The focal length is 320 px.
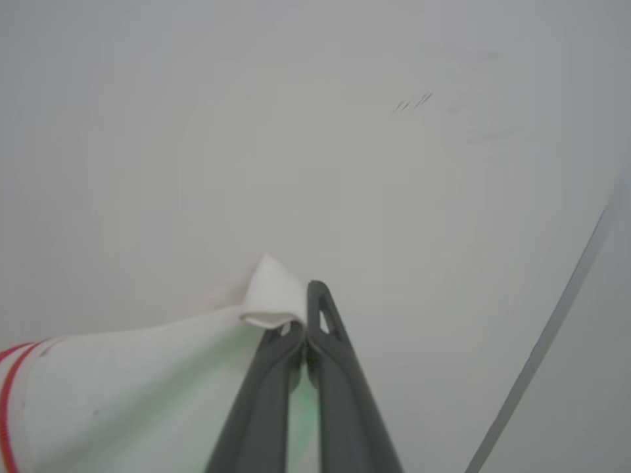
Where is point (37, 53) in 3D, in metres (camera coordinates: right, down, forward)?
(-0.344, -0.227, 0.365)

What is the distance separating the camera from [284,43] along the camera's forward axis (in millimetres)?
371

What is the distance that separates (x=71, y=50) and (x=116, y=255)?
260 mm

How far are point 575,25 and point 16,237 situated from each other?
0.74m

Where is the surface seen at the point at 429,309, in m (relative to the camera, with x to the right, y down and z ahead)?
(0.147, 0.095, 0.427)

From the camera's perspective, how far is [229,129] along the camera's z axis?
38.7 cm

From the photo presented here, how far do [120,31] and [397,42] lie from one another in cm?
32.9

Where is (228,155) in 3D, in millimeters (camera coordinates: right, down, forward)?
(-108, -100, 393)

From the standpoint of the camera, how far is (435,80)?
379 mm

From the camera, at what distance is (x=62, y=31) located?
0.36 metres

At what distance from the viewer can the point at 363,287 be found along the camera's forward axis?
1.385 feet

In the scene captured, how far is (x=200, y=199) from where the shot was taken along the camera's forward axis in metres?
0.40

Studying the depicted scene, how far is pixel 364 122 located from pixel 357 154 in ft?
0.12

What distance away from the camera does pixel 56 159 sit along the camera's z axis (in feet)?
1.28

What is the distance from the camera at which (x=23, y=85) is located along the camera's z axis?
1.219 ft

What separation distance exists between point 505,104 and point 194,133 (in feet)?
1.22

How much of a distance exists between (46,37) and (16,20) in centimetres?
4.6

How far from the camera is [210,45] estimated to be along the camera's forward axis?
0.37 m
